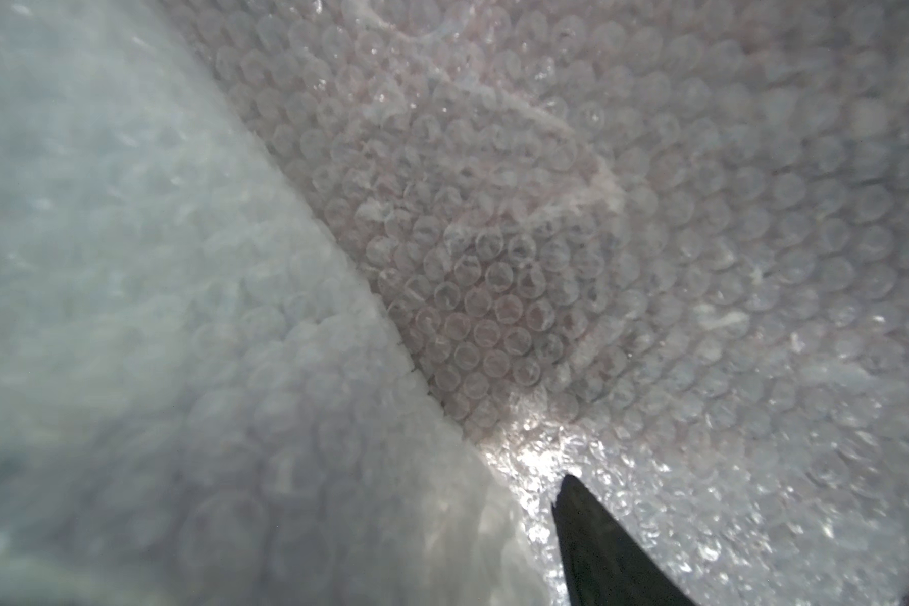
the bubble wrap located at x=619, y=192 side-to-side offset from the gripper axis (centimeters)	5 to the right
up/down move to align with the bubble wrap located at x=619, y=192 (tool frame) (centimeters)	7 up
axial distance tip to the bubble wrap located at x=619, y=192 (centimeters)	4
